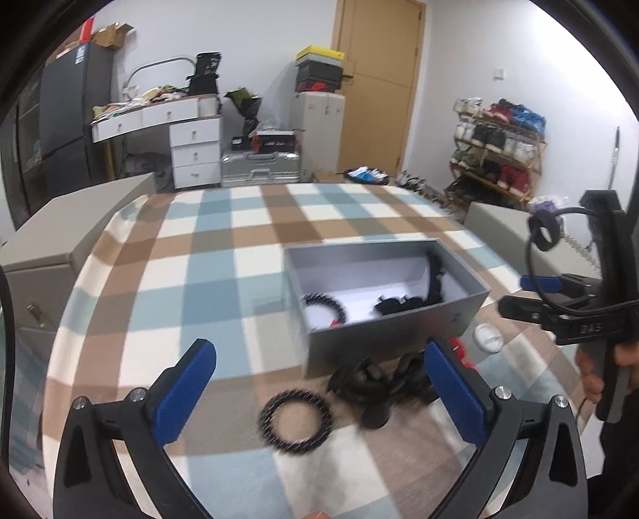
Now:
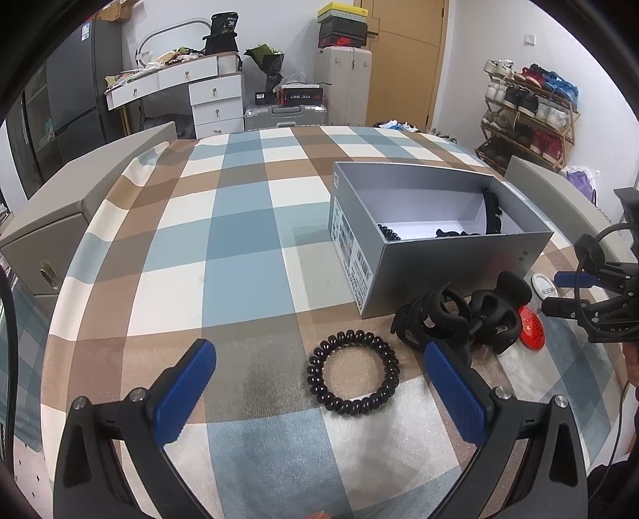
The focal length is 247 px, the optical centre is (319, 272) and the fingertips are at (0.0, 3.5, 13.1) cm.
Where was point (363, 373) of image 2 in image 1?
[304, 422]
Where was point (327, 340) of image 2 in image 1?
[276, 396]
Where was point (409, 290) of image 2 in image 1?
[341, 359]
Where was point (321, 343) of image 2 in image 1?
[271, 399]
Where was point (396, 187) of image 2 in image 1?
[342, 262]
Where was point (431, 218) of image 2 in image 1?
[377, 283]
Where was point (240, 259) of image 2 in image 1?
[208, 327]
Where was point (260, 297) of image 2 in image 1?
[224, 361]
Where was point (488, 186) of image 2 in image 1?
[431, 250]
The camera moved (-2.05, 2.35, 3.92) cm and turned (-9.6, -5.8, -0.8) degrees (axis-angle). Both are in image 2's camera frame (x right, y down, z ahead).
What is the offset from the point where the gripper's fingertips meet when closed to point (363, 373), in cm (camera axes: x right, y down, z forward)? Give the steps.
Match in image 1: (304, 422)
Lens distortion: too large to triangulate
Depth ≈ 13.0 cm
Right of the camera ≈ 2.5 cm
Down from the camera ≈ 5.7 cm
Offset = (right, down, depth) − fingertips = (2.5, 5.7, 13.0) − (0.0, 3.5, 13.1) = (2.5, 2.2, -0.1) cm
Between the fingers? no
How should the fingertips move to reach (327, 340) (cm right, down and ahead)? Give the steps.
Match in image 1: (276, 396)
Lens distortion: too large to triangulate
Depth ≈ 14.4 cm
Right of the camera = (x − centre x) × depth ÷ focal length = (327 − 319) × 14.4 ÷ 247 = 0.5 cm
Down from the camera = (y − centre y) × depth ÷ focal length = (340 − 272) × 14.4 ÷ 247 = 4.0 cm
Offset = (right, down, depth) − fingertips = (0.5, 4.0, 14.4) − (0.0, 3.5, 13.1) = (0.5, 0.5, 1.3) cm
Between the fingers? maybe
